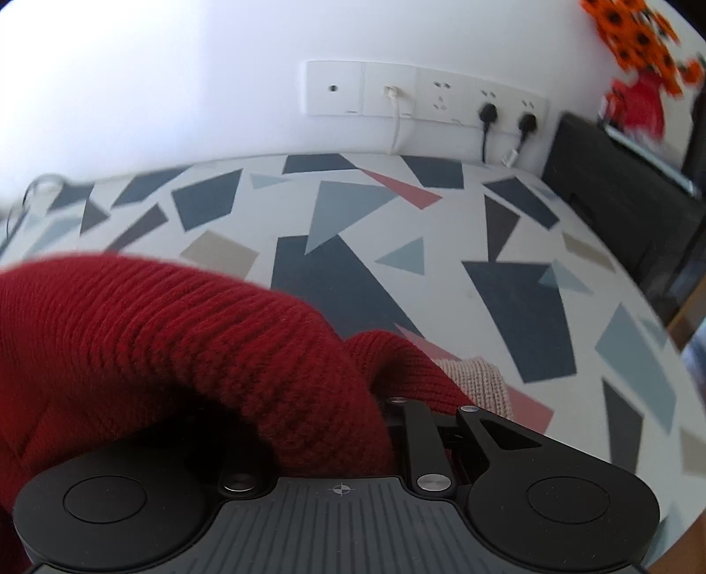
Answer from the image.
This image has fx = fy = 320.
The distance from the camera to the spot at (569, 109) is 0.390 m.
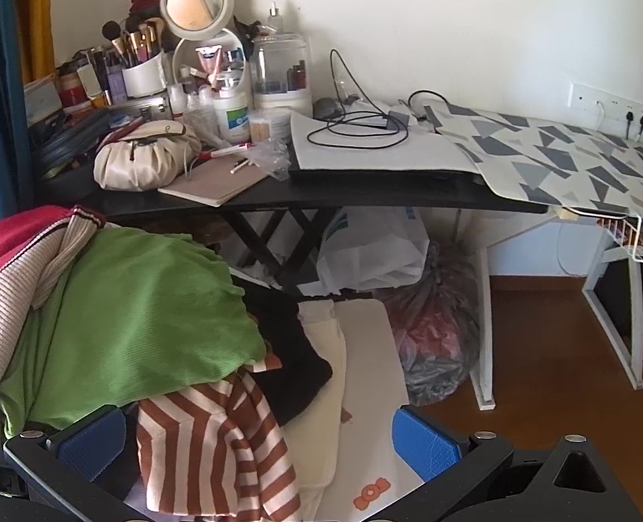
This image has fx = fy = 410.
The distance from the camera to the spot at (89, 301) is 0.445 m.
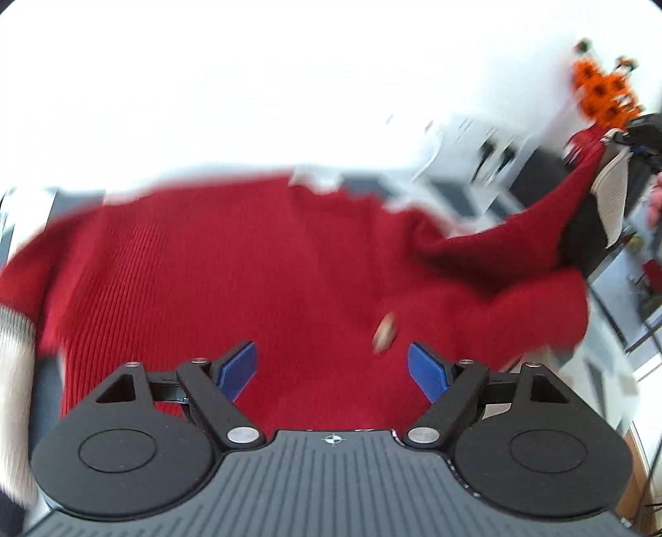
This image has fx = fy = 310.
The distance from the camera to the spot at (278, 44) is 0.296 m.
